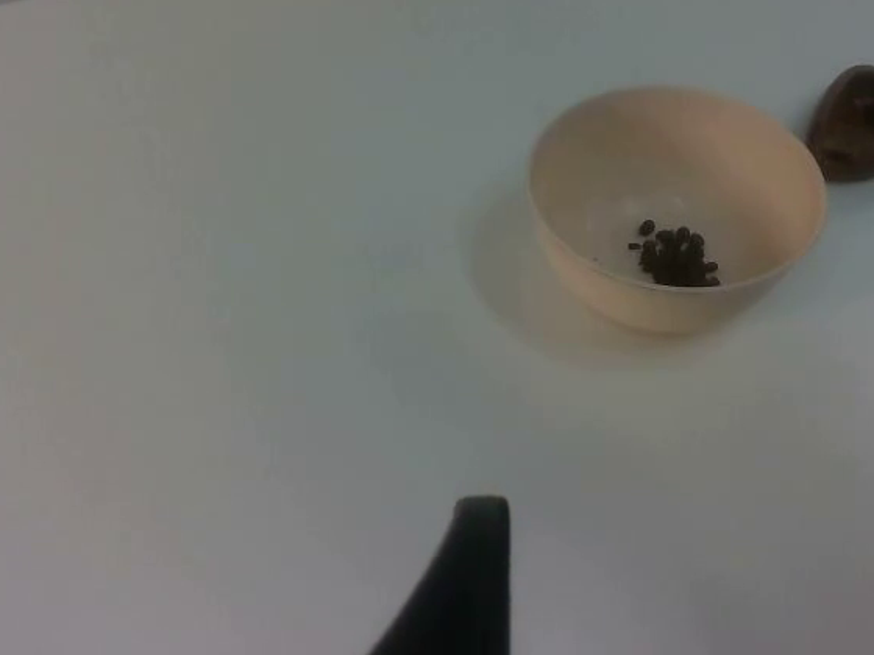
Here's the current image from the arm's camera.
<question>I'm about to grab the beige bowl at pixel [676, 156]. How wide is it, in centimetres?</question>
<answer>14.0</answer>
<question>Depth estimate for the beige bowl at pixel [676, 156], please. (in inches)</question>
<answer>20.9</answer>
